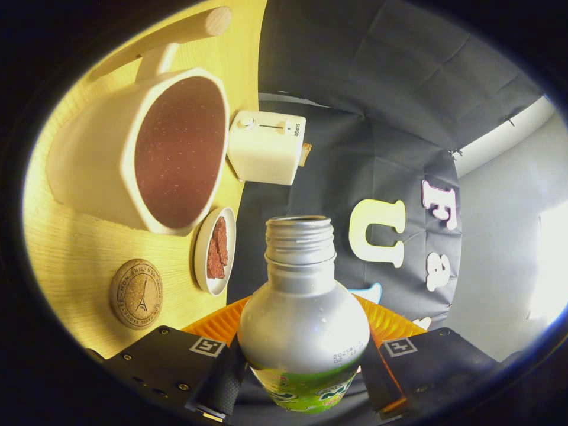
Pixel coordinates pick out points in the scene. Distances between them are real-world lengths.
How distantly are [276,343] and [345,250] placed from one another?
68.3 cm

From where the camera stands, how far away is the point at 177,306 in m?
0.21

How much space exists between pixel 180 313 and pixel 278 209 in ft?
1.72

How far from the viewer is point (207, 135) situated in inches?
3.69

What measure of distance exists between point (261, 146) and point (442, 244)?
42.33 inches

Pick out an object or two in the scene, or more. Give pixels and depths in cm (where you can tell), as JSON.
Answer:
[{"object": "wooden table", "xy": [76, 260]}, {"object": "small white dish", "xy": [204, 252], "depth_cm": 26.6}, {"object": "round cork coaster", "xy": [136, 294]}, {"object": "silver bottle", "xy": [303, 319], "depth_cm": 6.7}, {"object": "large cream cup", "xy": [99, 160]}, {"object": "white toaster", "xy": [266, 147], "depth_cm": 33.7}]

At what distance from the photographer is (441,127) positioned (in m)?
0.82

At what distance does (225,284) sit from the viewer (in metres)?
0.37

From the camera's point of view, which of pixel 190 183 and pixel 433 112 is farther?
pixel 433 112

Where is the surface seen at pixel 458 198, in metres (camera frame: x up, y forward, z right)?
(0.130, 0.900, 1.154)

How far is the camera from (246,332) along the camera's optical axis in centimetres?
7.3

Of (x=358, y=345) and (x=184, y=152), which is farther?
(x=184, y=152)

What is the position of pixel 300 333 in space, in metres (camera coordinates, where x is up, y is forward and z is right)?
(-0.055, 0.062, 0.005)

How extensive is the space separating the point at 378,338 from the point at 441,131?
142.1 centimetres

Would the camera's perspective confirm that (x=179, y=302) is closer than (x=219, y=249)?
Yes

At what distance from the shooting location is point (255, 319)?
0.243ft

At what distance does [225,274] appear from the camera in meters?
0.39

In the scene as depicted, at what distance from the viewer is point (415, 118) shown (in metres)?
0.82
